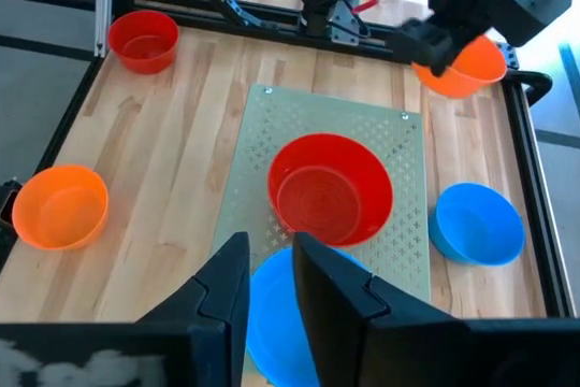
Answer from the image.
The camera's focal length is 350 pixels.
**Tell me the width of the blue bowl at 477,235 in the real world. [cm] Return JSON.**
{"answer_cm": 12.2}

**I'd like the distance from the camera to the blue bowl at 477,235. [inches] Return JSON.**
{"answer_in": 19.9}

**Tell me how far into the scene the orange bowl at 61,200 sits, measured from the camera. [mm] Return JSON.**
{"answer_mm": 495}

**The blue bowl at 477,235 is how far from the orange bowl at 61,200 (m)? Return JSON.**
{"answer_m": 0.601}

